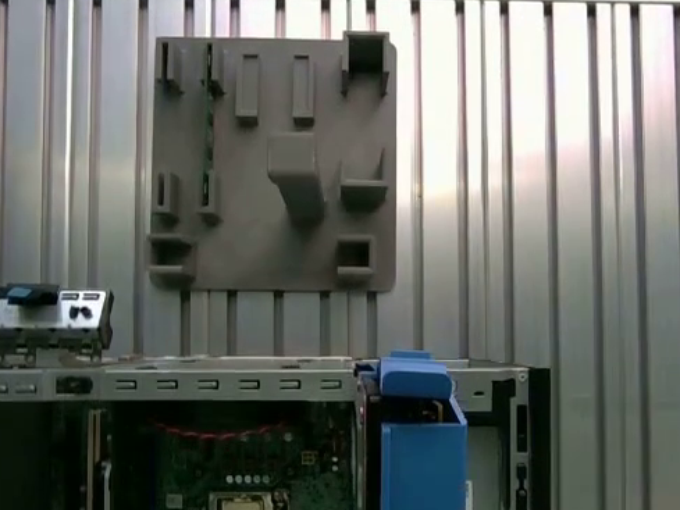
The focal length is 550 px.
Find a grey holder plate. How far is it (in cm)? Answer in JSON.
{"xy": [231, 173], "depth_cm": 46.3}
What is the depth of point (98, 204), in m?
0.467
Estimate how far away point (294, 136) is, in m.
0.329
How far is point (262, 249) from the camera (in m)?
0.463
